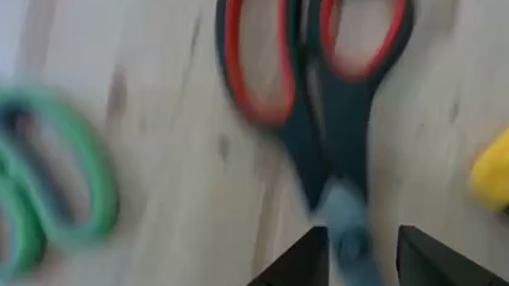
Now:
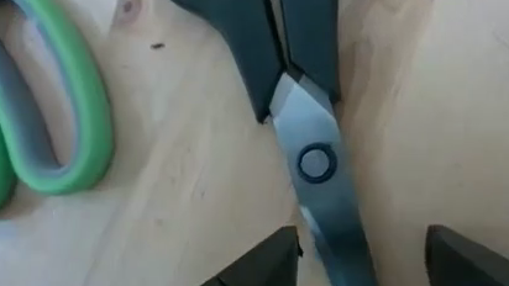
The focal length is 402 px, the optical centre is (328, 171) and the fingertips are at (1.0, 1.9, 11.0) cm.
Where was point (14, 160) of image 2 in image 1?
[44, 224]
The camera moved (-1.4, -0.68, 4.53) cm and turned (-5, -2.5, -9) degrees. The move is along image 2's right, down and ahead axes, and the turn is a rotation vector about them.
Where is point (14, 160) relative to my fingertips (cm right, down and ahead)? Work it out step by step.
Same point in image 1: (44, 224)
Lens distortion: small
Without the rotation = (44, 224) rotated by (5, 2.5, 9) degrees = (68, 146)
Disparity in x = 68 − 14 = 54 px
Pixels from centre = 68 − 328 = -260 px
Depth = (focal length × move right − pixels from centre × move ahead) / disparity = (402 × (-1.4) − (-260) × 4.53) / 54 = (-562.8 − (-1177.8)) / 54 = 615 / 54 = 11.4 cm
Right of the camera ≈ -9.1 cm
Down from the camera ≈ -0.3 cm
Offset = (right, down, depth) − fingertips = (-9.1, -0.3, 11.4) − (1.0, 1.9, 11.0) = (-10.1, -2.2, 0.4) cm
Is that point where the fingertips would close? no
